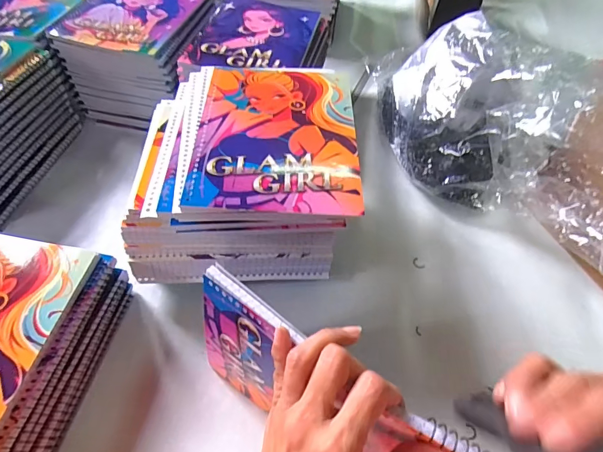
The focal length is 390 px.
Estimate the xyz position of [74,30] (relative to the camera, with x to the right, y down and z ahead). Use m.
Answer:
(-0.292, -0.253, 0.502)

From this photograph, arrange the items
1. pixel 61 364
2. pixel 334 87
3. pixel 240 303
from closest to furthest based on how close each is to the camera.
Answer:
pixel 240 303 < pixel 61 364 < pixel 334 87

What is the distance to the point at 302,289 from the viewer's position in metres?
0.414

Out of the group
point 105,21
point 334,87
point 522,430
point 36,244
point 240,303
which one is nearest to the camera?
point 522,430

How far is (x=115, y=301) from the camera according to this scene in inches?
14.69

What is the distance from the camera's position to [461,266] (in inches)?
18.01

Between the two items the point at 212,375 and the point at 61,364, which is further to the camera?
the point at 212,375

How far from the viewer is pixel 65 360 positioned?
315 mm

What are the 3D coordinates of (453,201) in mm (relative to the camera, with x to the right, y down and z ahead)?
(200, -32, 513)

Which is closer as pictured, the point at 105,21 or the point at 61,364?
the point at 61,364

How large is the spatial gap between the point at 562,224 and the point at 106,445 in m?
0.485

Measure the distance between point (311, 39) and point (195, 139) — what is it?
0.920ft

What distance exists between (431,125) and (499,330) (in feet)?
0.787

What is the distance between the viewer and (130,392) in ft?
1.157

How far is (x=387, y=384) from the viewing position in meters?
0.217

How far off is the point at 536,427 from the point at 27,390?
329mm

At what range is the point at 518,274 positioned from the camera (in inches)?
17.71

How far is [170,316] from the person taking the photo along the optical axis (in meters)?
0.400

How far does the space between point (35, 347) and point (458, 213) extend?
18.39 inches

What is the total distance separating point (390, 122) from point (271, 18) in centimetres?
22.6

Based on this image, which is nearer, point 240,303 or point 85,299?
point 240,303

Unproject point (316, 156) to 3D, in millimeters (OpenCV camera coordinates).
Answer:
(14, -62, 347)

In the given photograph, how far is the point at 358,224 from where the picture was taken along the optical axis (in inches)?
18.79
